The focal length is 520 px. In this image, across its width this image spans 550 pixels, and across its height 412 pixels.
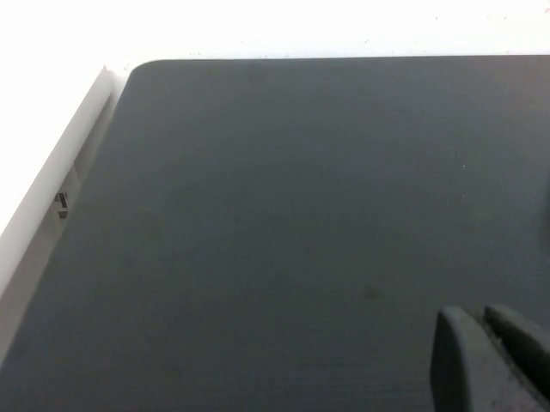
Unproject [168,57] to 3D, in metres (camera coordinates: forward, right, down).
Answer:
(0.534, -0.106, -0.164)

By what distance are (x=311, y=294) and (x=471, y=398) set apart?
0.664 feet

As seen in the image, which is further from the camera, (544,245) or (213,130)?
(213,130)

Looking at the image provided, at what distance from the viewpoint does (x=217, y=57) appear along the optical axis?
0.536 m

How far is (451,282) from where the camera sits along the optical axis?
0.288m

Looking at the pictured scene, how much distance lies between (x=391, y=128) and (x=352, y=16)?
0.176 meters

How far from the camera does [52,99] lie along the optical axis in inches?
17.71

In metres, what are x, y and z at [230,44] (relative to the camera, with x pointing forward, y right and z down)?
(0.534, -0.042, -0.177)

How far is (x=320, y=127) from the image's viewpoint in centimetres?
40.8

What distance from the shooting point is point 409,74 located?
0.483m

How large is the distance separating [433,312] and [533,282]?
0.209 feet

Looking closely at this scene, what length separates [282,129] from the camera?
15.91 inches

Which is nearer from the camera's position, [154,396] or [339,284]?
[154,396]

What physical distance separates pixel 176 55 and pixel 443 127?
278mm

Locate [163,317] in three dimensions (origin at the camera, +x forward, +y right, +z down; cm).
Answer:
(26.6, -5.5, 5.1)

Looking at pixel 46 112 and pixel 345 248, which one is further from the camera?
pixel 46 112

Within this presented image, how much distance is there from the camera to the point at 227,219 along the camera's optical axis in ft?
1.058

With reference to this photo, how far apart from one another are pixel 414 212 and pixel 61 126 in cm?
28.0

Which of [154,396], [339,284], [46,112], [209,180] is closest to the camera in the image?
[154,396]

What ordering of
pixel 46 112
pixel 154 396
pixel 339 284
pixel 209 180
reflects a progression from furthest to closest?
1. pixel 46 112
2. pixel 209 180
3. pixel 339 284
4. pixel 154 396

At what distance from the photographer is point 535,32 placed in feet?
1.767

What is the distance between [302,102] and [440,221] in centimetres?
16.8

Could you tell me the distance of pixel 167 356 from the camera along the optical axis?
0.817ft
